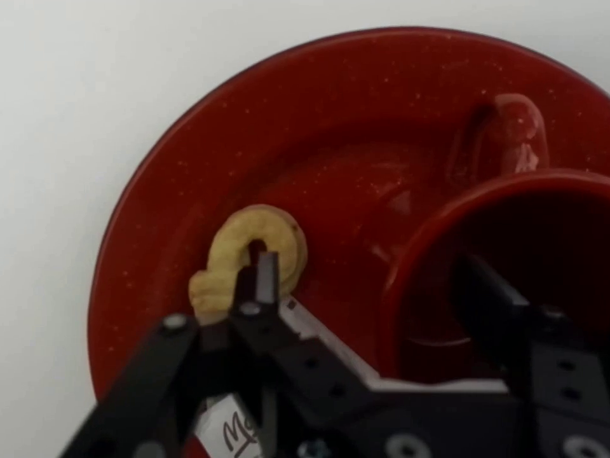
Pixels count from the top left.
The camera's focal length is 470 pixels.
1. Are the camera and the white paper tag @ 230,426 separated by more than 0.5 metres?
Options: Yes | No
No
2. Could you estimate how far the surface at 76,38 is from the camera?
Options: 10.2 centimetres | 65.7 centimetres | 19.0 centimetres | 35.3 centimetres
19.0 centimetres
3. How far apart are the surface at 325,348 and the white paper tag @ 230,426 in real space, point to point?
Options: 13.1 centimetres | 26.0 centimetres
13.1 centimetres
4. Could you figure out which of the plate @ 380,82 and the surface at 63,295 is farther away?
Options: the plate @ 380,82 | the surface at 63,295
the surface at 63,295
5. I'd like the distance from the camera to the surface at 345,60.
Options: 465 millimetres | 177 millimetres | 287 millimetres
177 millimetres
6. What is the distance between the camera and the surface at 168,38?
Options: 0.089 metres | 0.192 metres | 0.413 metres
0.192 metres
